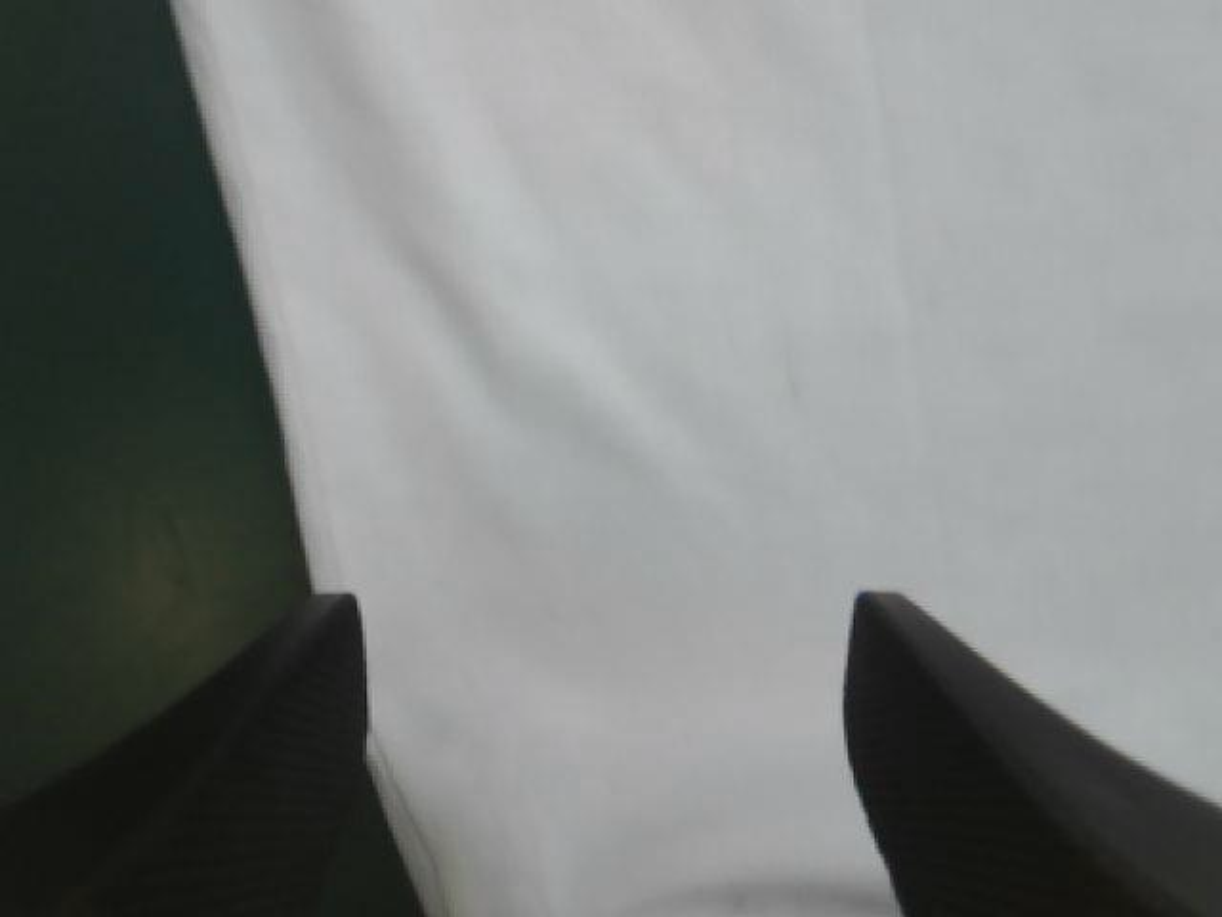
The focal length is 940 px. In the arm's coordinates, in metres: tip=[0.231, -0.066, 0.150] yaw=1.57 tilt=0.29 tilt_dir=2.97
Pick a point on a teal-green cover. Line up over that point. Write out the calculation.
Teal-green cover: at (115, 384)
Spot straight below the gripper: (590, 526)
Offset right in the image: about -0.096 m
Offset up in the image: about 0.034 m
Image right, in the arm's axes = (cos(yaw), sin(yaw)) = (cos(1.57), sin(1.57)) = (0.001, 1.000)
Image up, in the arm's axes = (-sin(yaw), cos(yaw)) = (-1.000, 0.001)
Move = offset right * image right + offset up * image up = -0.096 * (0.001, 1.000) + 0.034 * (-1.000, 0.001) = (-0.034, -0.096) m
Goal = tip + move = (0.231, -0.066) + (-0.034, -0.096) = (0.197, -0.162) m
Distance to move = sqrt((-0.034)^2 + (-0.096)^2) = 0.102 m
Already lined up (within 0.02 m)? 0.102 >= 0.02, so no
